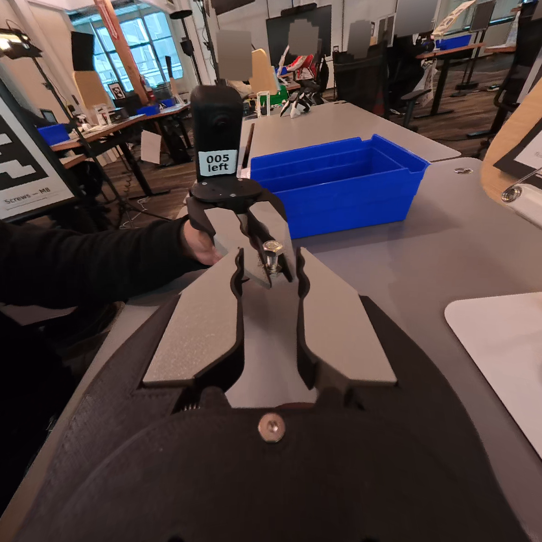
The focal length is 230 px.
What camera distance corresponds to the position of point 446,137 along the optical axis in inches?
108.22

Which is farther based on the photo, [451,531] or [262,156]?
[262,156]

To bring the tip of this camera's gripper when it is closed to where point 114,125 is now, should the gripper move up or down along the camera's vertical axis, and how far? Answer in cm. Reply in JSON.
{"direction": "up", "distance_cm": 127.9}

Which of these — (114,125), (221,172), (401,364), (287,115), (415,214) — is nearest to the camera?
(401,364)

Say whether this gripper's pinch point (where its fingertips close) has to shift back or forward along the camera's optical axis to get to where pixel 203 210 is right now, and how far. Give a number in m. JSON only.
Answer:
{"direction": "forward", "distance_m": 0.059}

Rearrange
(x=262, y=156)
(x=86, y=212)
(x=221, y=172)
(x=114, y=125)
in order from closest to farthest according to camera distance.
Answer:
(x=221, y=172) → (x=262, y=156) → (x=86, y=212) → (x=114, y=125)

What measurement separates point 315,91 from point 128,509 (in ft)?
7.083

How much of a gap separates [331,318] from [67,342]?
1.492 meters

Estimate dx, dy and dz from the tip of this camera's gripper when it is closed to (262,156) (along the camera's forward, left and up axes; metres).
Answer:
(0.362, 0.018, 0.243)

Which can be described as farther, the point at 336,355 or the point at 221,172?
the point at 221,172

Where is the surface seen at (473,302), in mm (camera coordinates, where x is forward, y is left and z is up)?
(272, -242, -38)

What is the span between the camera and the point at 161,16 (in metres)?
4.766

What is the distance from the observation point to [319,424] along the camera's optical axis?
5.0 centimetres

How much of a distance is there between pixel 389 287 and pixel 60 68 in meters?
6.023

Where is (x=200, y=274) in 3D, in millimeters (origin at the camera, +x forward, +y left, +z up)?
(405, 126, -6)

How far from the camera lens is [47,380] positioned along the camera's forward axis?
0.387 meters

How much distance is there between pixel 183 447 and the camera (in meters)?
0.046

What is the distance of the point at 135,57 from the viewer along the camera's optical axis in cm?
483.0

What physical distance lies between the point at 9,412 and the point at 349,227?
1.938 feet

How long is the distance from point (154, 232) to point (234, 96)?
225 millimetres

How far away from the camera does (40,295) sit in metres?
0.369

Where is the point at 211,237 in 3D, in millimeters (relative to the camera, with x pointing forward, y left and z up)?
(191, 50, 28)

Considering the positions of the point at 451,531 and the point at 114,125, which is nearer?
the point at 451,531

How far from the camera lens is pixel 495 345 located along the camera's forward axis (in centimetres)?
23.3

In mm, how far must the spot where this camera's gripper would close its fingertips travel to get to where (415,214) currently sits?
398

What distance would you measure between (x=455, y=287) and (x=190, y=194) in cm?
34.7

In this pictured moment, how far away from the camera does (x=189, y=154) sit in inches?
168.57
